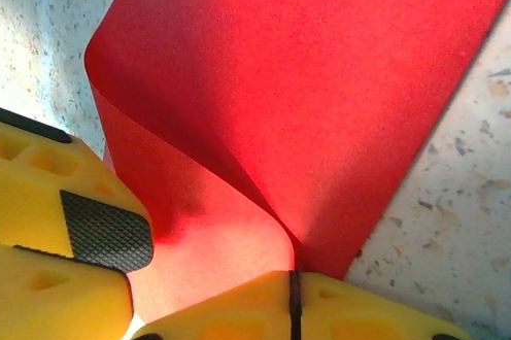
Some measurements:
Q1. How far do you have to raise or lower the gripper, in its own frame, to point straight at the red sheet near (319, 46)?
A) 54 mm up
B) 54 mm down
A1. A

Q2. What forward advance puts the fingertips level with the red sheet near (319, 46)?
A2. 9 mm

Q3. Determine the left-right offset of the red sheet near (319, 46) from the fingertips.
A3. 4 mm right

